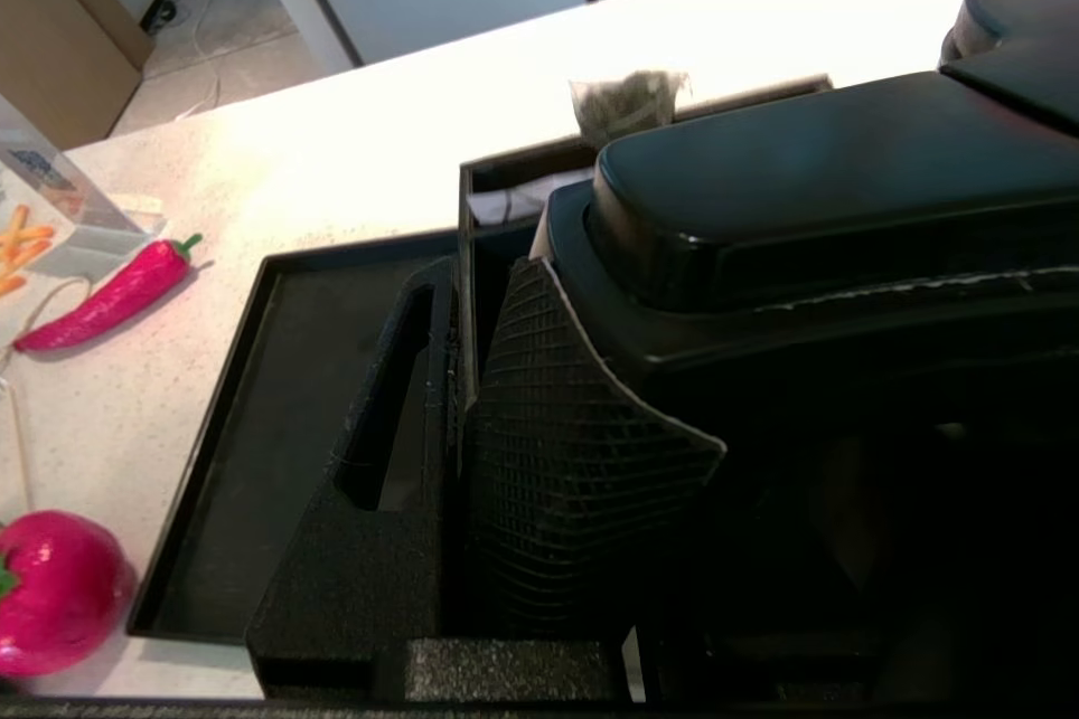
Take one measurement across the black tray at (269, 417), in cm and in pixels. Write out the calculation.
True size ≈ 25.4 cm
Opposite edges: (149, 637), (366, 243)
Size in pixels = sqrt((366 - 149)^2 + (637 - 243)^2) = 450 px
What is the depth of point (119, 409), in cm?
48.5
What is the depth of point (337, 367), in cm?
42.8
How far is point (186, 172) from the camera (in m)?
0.630
